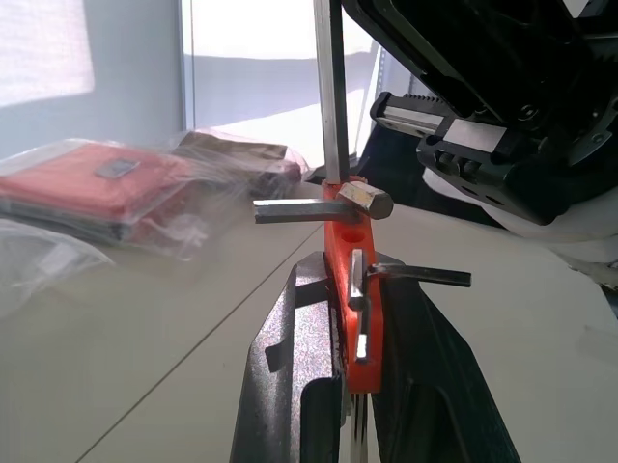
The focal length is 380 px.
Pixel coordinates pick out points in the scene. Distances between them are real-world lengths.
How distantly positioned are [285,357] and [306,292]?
0.057 ft

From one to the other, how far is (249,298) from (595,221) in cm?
32.2

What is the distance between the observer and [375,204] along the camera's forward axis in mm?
81

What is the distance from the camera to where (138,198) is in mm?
459

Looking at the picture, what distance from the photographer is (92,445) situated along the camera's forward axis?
241 mm

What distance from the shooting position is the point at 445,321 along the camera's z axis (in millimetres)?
69

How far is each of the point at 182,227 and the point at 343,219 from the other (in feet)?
1.337

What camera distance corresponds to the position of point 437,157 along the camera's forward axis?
0.112 metres

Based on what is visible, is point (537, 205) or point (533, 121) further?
point (537, 205)

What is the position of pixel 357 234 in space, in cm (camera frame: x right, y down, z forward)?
(1.1, 0.0, 8.5)

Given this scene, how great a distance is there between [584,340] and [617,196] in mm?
358

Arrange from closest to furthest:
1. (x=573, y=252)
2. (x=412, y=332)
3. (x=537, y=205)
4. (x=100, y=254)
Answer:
1. (x=412, y=332)
2. (x=537, y=205)
3. (x=573, y=252)
4. (x=100, y=254)

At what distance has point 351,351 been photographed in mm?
67

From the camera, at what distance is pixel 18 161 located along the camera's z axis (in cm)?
48.8

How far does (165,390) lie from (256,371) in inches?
10.17

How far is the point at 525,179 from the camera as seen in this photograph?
0.332 ft

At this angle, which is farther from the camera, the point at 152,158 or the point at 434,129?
the point at 152,158

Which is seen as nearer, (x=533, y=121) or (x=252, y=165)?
(x=533, y=121)

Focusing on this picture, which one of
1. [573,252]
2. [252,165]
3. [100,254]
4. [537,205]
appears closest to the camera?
[537,205]

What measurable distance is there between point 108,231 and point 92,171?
0.112m

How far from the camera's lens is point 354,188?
8.6 centimetres

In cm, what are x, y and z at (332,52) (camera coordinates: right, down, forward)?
(0.6, -4.0, 8.4)

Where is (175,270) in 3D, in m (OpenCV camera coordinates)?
(-0.146, 0.039, 0.428)
